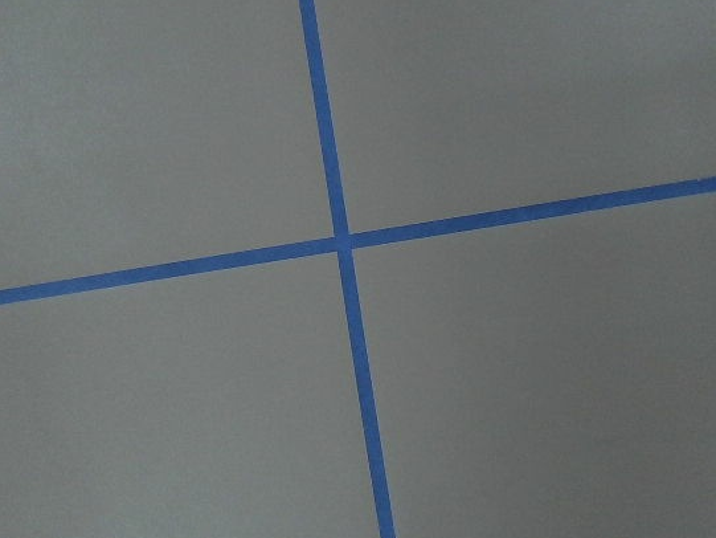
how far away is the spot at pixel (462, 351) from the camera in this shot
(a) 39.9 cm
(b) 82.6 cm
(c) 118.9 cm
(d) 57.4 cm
a
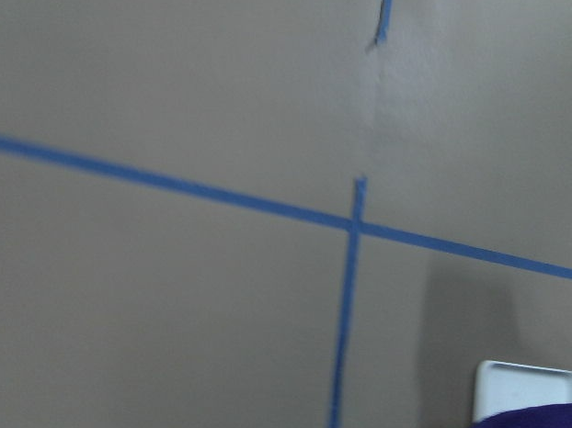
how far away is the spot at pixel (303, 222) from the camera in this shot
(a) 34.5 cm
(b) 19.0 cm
a
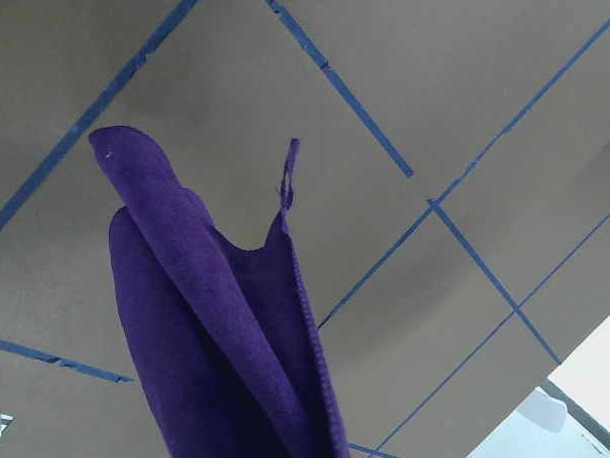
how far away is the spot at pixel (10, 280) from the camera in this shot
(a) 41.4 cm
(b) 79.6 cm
a
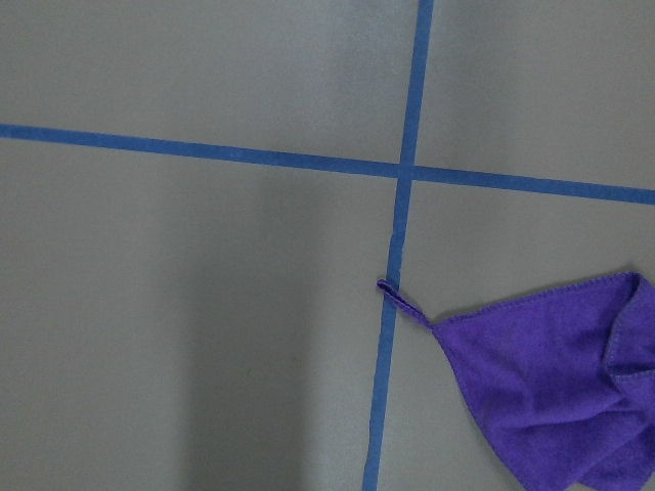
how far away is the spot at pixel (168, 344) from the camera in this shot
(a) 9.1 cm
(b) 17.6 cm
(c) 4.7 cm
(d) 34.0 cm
d
